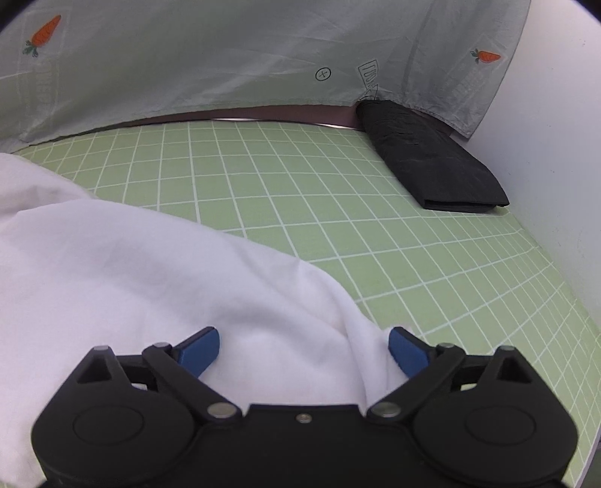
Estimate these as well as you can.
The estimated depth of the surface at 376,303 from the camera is 22.5 cm.
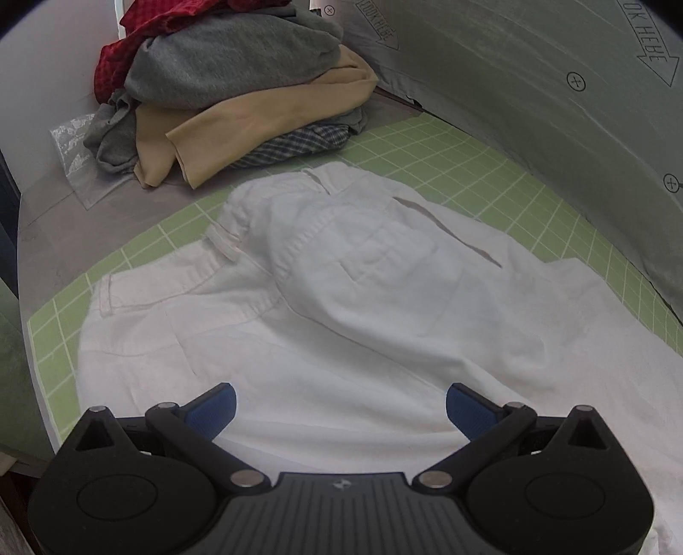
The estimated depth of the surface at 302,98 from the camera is 31.6 cm.
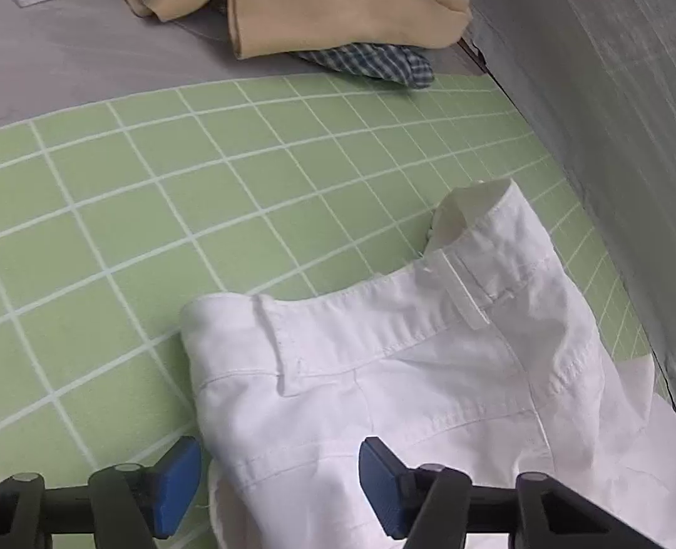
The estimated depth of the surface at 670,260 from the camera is 51.5 cm.
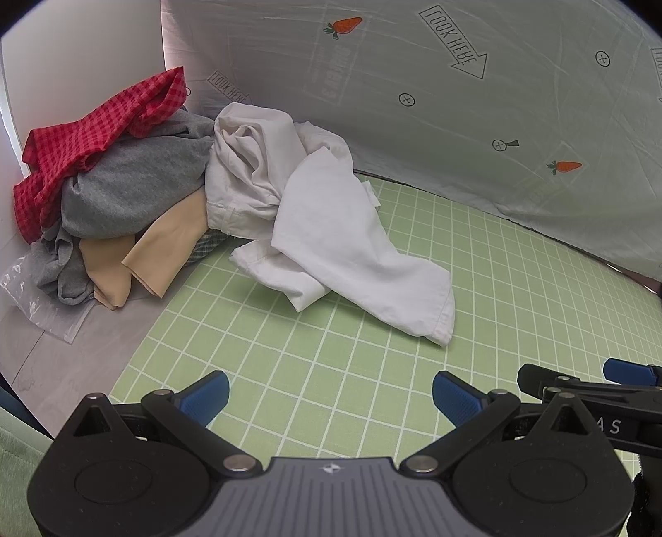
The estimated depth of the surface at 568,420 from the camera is 7.1 cm.
